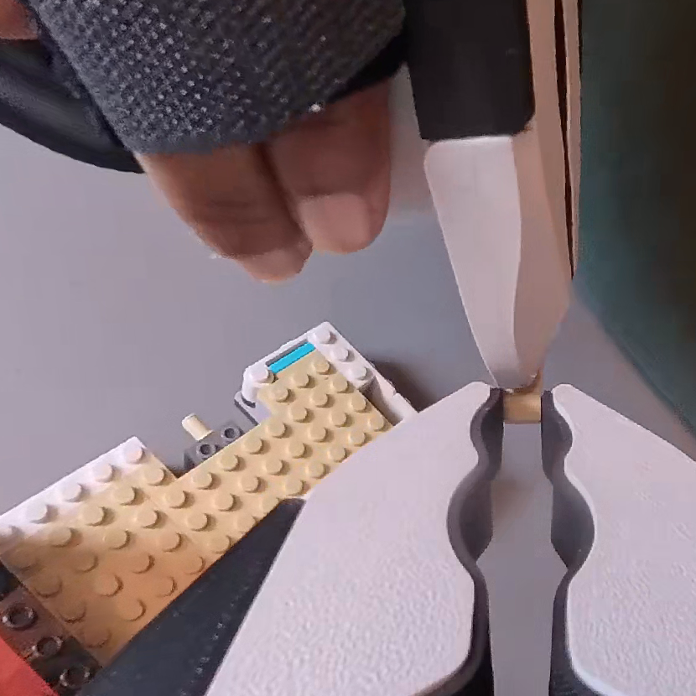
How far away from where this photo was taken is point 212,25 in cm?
8.4

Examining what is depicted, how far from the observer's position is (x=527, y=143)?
3.51 inches

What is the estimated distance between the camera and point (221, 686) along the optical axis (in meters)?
0.07

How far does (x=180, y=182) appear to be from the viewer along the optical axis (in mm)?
105

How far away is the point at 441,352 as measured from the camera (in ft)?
0.83

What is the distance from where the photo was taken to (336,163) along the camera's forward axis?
0.10 meters

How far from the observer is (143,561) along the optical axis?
175 millimetres

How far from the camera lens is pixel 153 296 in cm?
24.2

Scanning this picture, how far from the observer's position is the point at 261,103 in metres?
0.09
